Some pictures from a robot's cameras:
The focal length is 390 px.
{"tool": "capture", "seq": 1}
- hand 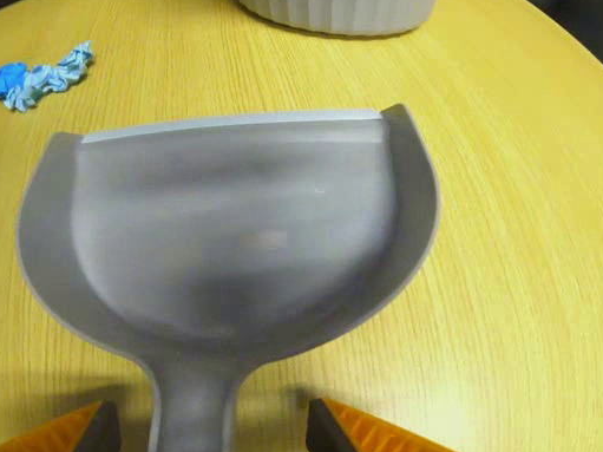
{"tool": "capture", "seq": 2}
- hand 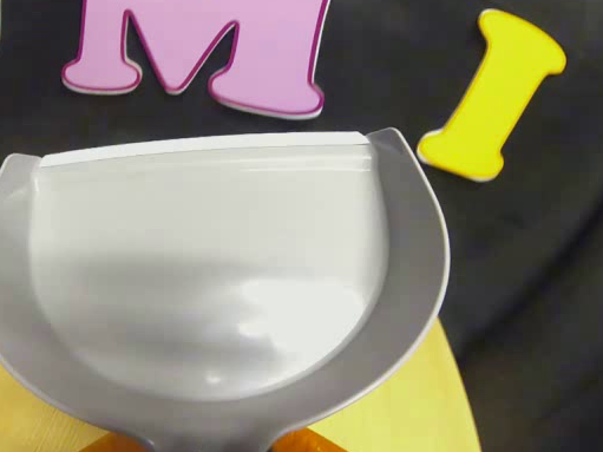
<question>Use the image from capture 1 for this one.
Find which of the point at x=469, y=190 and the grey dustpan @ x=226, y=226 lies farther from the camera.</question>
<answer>point at x=469, y=190</answer>
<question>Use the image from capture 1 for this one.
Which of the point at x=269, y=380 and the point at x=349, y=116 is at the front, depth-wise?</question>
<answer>point at x=269, y=380</answer>
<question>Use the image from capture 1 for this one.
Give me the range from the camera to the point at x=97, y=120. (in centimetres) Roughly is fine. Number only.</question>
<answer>22</answer>
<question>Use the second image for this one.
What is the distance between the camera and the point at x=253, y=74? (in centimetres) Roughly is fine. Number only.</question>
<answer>38</answer>
